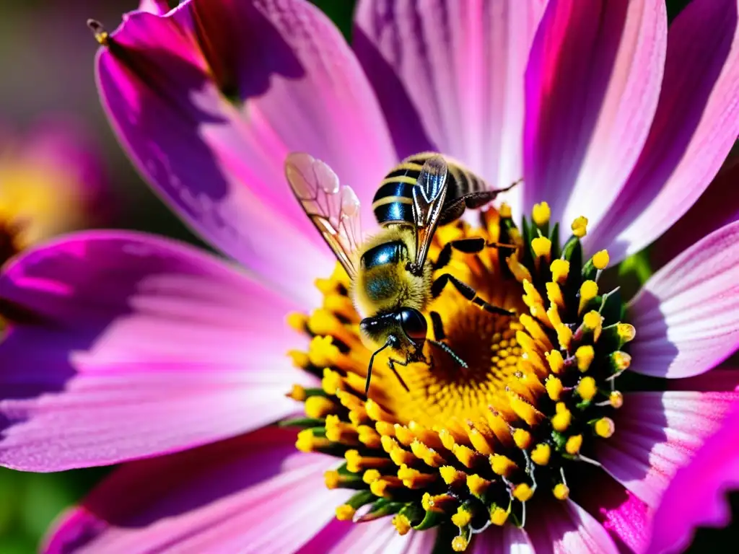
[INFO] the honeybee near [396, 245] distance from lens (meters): 0.081
